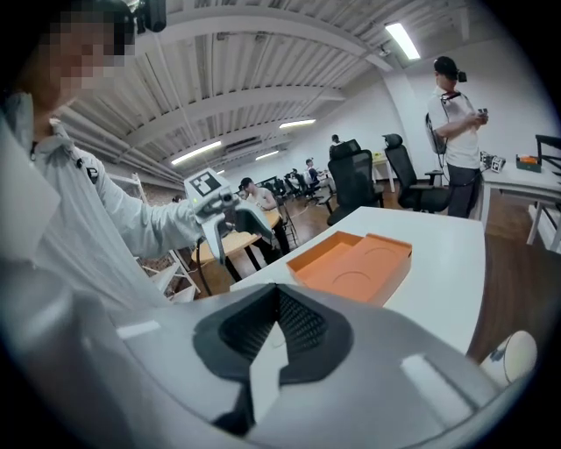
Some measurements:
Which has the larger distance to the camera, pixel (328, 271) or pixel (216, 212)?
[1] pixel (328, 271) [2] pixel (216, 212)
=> 1
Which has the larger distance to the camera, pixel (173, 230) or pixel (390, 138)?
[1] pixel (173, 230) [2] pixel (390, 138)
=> 2
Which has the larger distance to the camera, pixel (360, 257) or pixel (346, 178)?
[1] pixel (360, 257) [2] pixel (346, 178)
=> 2
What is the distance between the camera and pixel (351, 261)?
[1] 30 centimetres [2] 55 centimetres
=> 1
